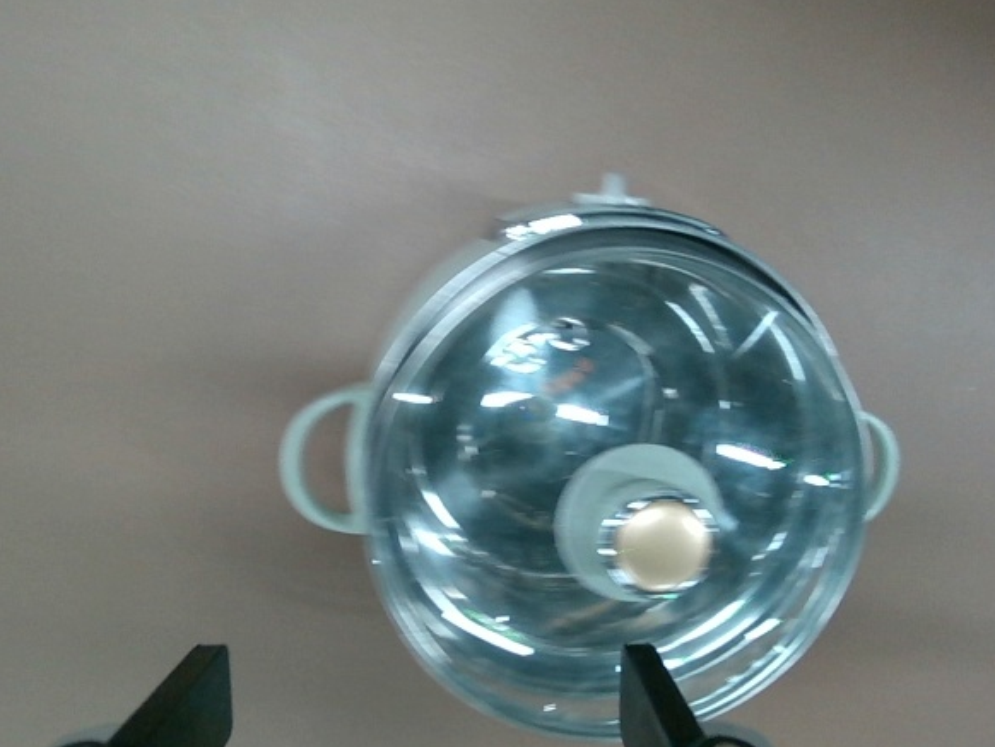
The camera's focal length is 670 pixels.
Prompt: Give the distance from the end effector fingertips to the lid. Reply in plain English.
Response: The separation between the fingertips and the lid measures 13.1 centimetres.

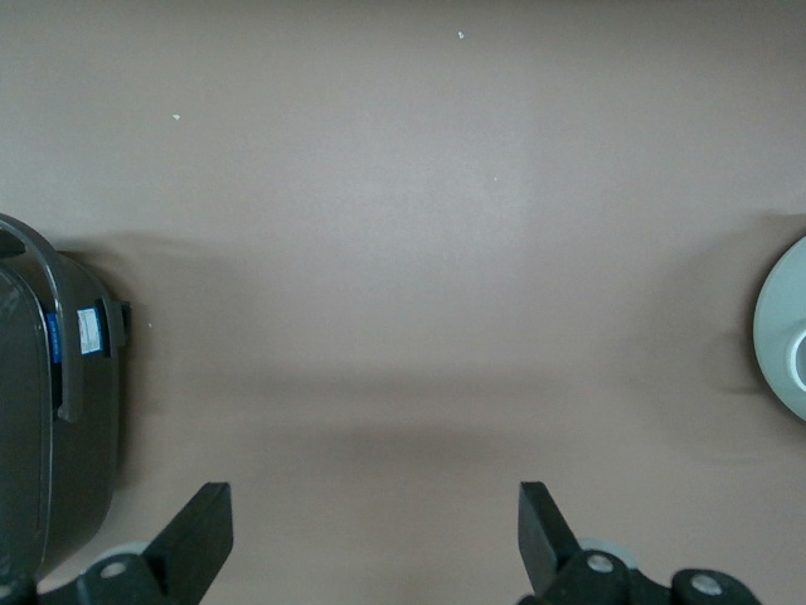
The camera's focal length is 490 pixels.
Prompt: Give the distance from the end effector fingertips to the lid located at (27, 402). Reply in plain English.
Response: The separation between the fingertips and the lid located at (27, 402) measures 42.1 centimetres.

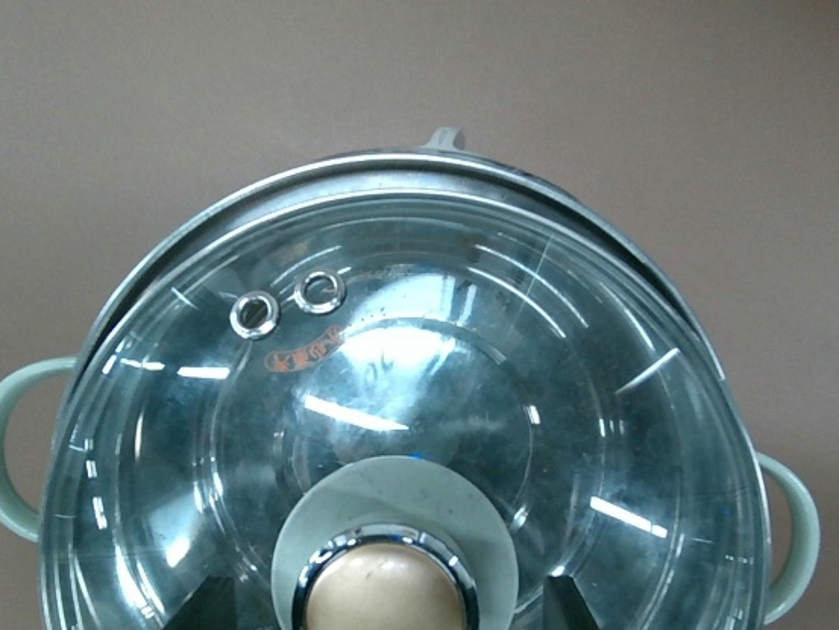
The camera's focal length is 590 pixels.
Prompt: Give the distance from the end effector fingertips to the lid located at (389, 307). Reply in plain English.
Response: The separation between the fingertips and the lid measures 8.7 centimetres.

